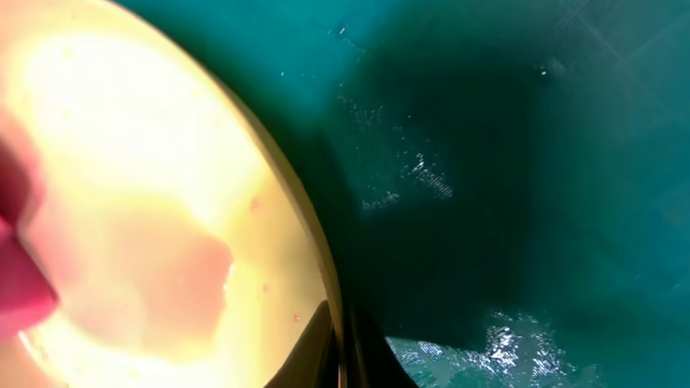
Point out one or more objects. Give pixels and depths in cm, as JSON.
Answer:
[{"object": "plate", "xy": [140, 194], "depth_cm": 11.0}]

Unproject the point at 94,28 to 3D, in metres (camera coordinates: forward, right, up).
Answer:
(0.100, -0.071, 0.047)

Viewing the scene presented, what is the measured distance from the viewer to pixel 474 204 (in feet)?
0.265

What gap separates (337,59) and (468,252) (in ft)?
0.183

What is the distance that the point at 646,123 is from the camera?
0.218 ft

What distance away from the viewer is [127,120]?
10.3 cm

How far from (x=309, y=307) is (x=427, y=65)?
7.1cm

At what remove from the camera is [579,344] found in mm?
80

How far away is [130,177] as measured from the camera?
0.109m

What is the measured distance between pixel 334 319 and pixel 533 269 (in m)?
0.049

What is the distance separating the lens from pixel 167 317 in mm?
118

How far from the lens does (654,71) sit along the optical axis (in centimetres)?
6.4

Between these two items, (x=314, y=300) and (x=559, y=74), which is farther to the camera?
(x=314, y=300)

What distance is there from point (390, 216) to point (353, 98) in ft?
0.100

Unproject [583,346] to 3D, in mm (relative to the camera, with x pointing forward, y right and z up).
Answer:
(80, 56, -36)

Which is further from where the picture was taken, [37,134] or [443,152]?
[37,134]

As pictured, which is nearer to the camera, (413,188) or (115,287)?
(413,188)

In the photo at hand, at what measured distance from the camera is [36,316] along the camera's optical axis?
131 millimetres
